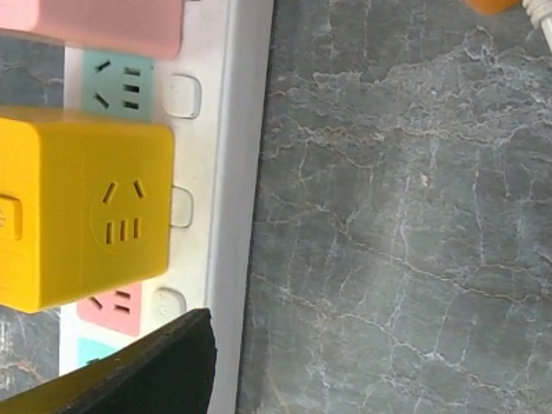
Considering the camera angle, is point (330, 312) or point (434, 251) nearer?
point (434, 251)

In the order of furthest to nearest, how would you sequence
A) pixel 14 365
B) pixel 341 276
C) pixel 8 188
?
pixel 14 365
pixel 341 276
pixel 8 188

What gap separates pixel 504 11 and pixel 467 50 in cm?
1.8

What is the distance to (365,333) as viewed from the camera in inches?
9.48

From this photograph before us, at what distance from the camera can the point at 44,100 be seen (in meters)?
0.313

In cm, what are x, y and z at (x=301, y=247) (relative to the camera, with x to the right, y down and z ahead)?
(1.2, 1.7, 25.1)

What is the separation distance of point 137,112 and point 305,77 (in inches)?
2.59

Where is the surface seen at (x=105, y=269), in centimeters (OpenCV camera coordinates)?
(-5.7, 2.2, 21.9)

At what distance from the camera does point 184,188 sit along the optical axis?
0.786ft

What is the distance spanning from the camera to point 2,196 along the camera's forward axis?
19.9 centimetres

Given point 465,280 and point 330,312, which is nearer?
point 465,280

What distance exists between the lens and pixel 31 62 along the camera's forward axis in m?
0.314

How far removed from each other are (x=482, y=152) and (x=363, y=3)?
0.234 ft

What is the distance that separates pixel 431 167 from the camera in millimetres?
219

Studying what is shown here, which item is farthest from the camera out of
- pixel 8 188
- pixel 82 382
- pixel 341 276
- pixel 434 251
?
pixel 341 276

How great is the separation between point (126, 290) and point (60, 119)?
3.25 inches

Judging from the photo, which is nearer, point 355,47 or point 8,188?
point 8,188

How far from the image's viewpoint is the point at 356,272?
240mm

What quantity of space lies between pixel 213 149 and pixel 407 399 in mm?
125

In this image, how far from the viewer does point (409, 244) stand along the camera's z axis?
227mm

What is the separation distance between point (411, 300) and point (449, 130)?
2.65 inches

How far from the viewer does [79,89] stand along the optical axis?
0.852ft

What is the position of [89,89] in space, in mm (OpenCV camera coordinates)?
(-71, -46, 257)
